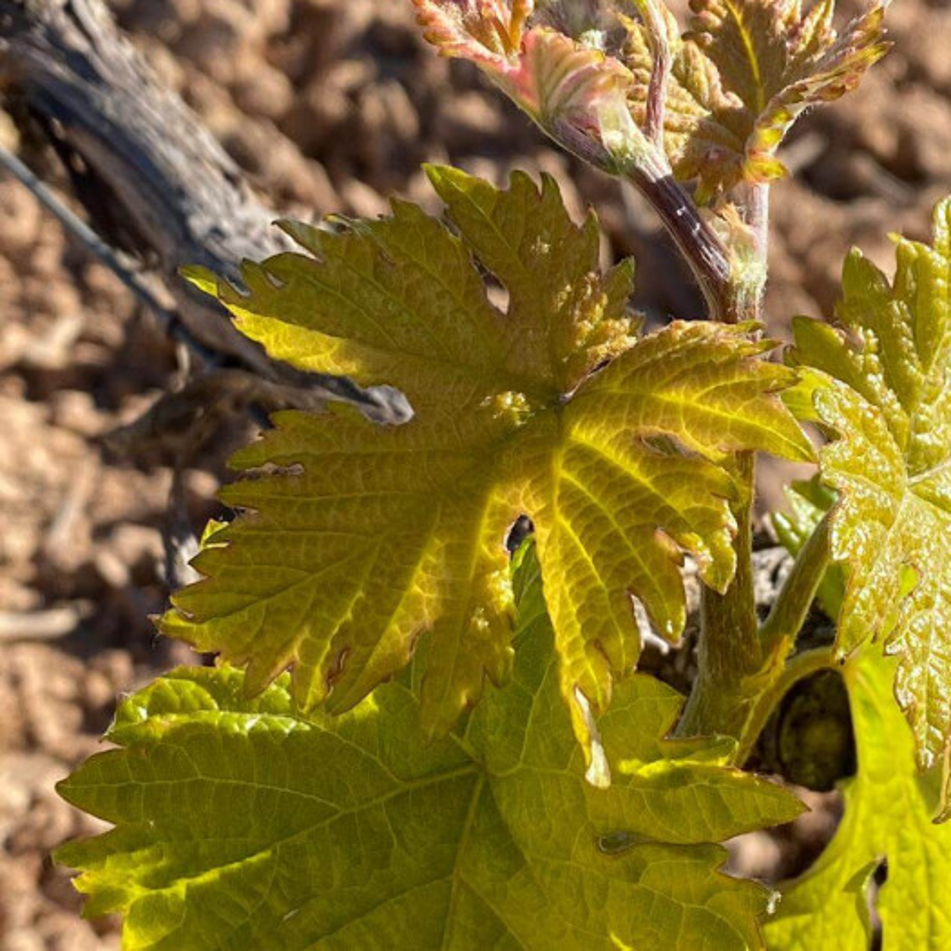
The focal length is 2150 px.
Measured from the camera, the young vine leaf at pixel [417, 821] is 22 centimetres away.
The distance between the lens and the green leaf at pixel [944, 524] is 22 centimetres.
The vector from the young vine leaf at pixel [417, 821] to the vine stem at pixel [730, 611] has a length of 4 centimetres.
